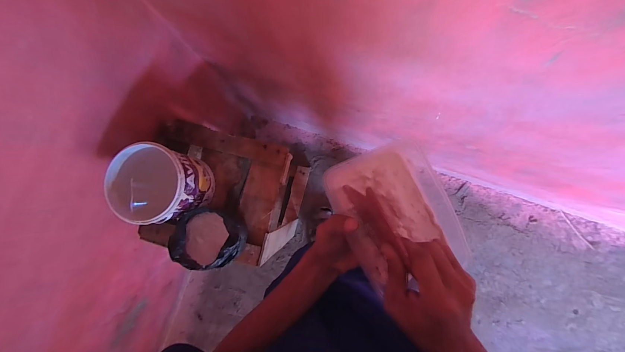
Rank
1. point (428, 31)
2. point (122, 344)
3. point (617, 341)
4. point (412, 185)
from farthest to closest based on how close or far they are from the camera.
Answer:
point (617, 341) → point (122, 344) → point (428, 31) → point (412, 185)

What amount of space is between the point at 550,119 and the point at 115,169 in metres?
0.94

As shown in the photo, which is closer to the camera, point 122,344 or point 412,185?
point 412,185

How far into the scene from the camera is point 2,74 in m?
0.50

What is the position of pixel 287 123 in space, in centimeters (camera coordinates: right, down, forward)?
(-12.7, -26.4, 142.3)

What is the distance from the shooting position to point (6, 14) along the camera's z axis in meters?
0.47

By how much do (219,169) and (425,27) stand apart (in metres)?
0.63

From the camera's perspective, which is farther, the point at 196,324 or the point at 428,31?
the point at 196,324

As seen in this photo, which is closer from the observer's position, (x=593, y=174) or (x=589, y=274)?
(x=593, y=174)

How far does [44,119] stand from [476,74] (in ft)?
2.76

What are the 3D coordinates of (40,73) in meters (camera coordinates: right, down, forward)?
(-0.523, -0.197, 0.542)

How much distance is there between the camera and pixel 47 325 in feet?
2.32

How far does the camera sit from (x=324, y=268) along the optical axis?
0.37 metres

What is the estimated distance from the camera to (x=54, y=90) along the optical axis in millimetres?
574

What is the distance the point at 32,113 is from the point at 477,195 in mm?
1537

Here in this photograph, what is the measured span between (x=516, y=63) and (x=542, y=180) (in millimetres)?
751

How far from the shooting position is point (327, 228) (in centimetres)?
32.1

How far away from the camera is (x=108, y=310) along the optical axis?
0.92 metres

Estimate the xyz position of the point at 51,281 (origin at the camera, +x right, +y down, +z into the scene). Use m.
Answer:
(-0.626, 0.254, 0.678)

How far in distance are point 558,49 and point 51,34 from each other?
2.766 feet

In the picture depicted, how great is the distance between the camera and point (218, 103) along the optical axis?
1.14 metres

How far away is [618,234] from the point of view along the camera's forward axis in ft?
4.11

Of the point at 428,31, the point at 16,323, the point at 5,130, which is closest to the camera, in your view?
the point at 428,31
